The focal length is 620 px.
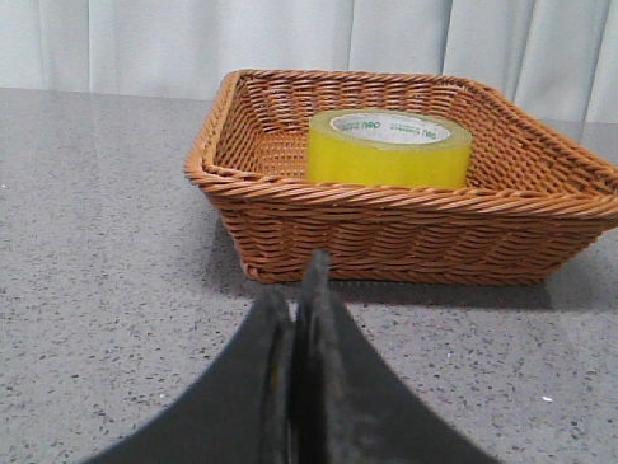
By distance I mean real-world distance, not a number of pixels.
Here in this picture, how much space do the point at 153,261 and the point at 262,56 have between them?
45.3cm

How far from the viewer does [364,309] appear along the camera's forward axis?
32.7cm

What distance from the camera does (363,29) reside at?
0.733 meters

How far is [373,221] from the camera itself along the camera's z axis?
0.307 metres

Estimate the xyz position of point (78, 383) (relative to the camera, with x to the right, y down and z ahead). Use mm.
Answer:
(-94, 62, 260)

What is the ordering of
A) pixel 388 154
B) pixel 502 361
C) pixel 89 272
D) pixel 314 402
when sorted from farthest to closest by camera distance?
1. pixel 388 154
2. pixel 89 272
3. pixel 502 361
4. pixel 314 402

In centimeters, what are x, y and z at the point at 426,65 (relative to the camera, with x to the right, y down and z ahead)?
(14.4, -20.4, 75.7)

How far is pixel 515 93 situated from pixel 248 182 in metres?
0.582

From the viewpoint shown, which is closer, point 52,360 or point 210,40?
point 52,360

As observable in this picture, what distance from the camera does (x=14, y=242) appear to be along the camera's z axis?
1.231 feet

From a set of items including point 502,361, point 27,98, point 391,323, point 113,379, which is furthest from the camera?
point 27,98

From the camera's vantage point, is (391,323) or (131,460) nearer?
(131,460)

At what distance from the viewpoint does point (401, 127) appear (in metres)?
0.458

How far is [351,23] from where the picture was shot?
0.730m

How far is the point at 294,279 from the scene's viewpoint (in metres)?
0.343

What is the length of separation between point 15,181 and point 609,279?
1.367 ft

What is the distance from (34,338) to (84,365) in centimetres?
3.3

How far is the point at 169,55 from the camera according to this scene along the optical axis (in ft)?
2.447

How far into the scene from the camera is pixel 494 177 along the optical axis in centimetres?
46.6

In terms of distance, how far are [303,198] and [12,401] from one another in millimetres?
146

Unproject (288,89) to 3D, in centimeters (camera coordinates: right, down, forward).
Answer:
(-2.0, -13.7, 59.1)

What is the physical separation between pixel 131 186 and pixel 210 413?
421 millimetres

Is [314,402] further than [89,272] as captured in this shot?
No
